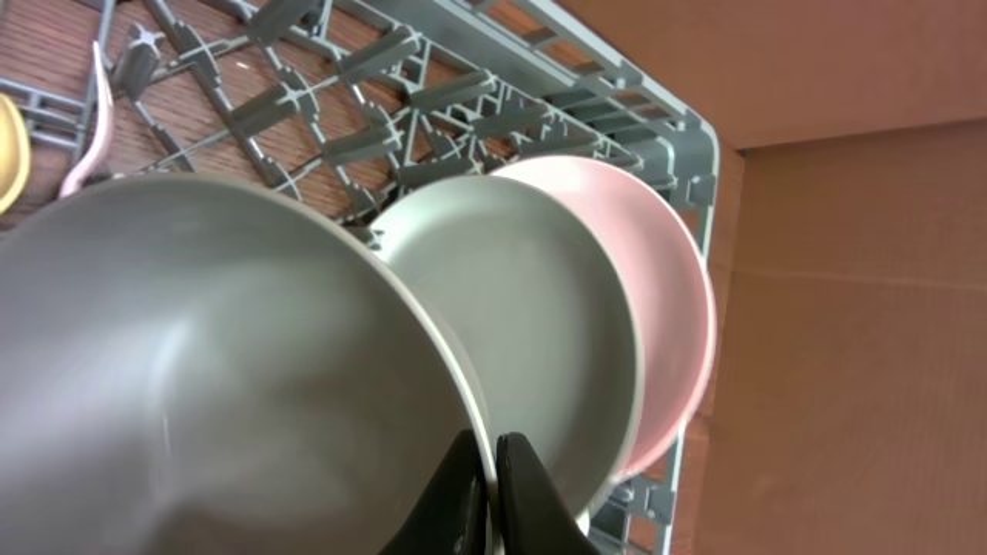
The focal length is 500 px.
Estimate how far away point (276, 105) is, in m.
0.216
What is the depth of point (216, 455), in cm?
13.9
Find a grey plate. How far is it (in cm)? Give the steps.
Location: (498, 259)
Endpoints: (447, 180), (620, 463)
Span in pixels = √((620 − 447)² + (463 − 180)²) = 332 px
True span ≈ 15.7 cm
Distance = focal length × true span / span in pixels = 500 × 15.7 / 332 = 23.6 cm
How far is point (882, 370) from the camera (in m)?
0.565
